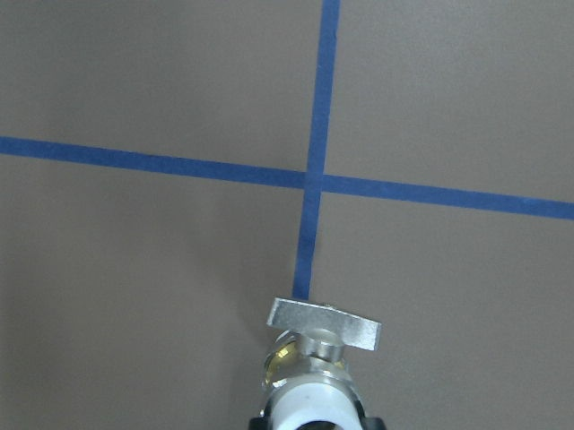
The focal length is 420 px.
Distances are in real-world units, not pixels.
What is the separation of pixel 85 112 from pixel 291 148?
118 mm

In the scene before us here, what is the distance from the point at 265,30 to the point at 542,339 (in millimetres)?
241

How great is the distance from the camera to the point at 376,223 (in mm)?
241

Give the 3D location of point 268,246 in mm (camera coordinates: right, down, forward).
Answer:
(-11, 17, 241)

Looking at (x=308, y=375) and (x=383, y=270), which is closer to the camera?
(x=308, y=375)

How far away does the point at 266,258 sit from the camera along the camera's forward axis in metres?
0.241

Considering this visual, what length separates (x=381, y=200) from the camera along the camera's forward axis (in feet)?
0.787

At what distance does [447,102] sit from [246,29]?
4.79 inches

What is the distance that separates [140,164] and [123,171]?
0.42 inches

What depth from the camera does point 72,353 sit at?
244mm

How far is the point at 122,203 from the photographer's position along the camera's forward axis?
0.239 meters

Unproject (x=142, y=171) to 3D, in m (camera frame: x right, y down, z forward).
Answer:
(-0.083, -0.026, 0.238)

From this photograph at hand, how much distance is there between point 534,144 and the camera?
239 millimetres

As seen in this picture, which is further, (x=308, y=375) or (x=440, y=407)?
(x=440, y=407)

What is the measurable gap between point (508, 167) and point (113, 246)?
0.233m

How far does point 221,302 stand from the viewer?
243mm

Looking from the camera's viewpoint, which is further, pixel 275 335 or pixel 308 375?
pixel 275 335

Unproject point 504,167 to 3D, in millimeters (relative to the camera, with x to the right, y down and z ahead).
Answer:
(125, -28, 239)

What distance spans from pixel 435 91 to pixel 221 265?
158 mm

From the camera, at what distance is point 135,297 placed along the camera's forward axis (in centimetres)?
24.2

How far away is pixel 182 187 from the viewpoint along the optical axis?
0.783ft
